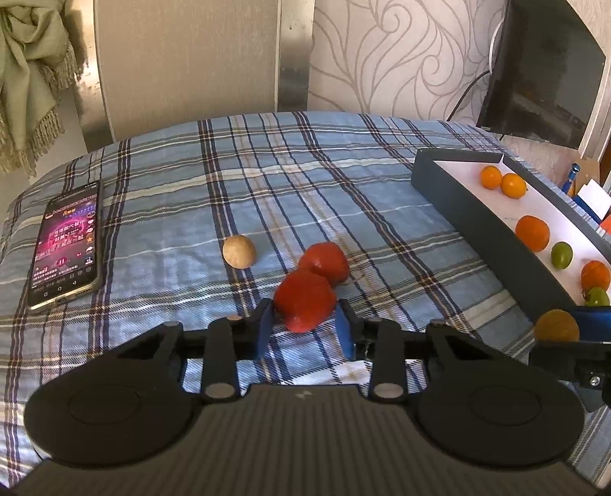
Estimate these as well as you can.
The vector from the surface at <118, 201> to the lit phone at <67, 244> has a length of 7.5 cm.
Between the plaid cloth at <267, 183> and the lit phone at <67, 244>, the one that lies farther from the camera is the plaid cloth.
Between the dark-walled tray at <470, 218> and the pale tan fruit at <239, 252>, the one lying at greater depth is the dark-walled tray.
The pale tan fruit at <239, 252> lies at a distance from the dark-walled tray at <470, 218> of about 19.5 cm.
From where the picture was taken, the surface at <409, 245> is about 22.5 cm away.
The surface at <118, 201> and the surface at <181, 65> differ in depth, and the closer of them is the surface at <118, 201>.
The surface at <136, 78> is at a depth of 33.1 cm.
